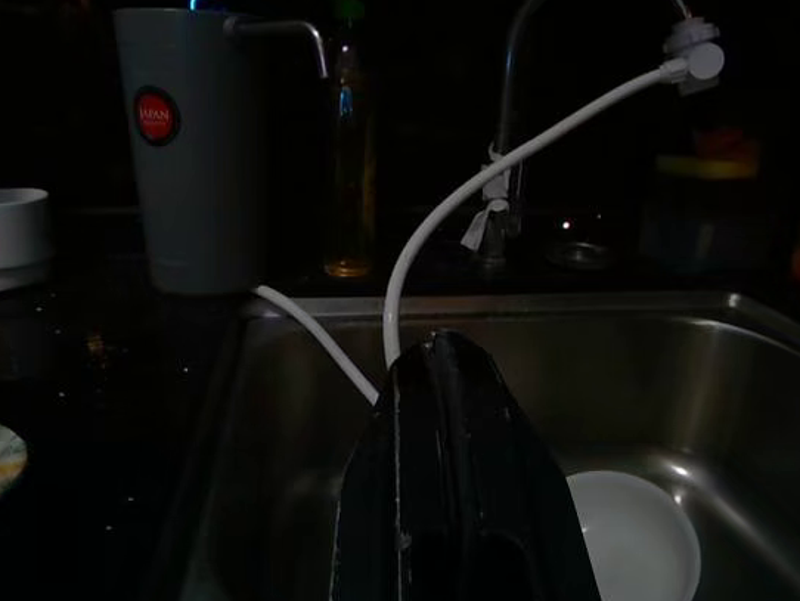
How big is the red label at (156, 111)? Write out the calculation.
Real size: about 4.4 cm
Opposite edges: (155, 90), (159, 145)
Size in pixels = sqrt((159 - 155)^2 + (145 - 90)^2) = 55 px
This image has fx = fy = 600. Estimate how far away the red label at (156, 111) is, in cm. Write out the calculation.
Depth = focal length * real size / size in pixels = 600 * 4.4 / 55 = 48.0 cm
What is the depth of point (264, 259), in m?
0.569
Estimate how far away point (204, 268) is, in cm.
52.9
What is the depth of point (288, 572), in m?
0.502
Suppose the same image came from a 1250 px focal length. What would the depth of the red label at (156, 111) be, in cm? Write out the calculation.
Depth = focal length * real size / size in pixels = 1250 * 4.4 / 55 = 100.0 cm
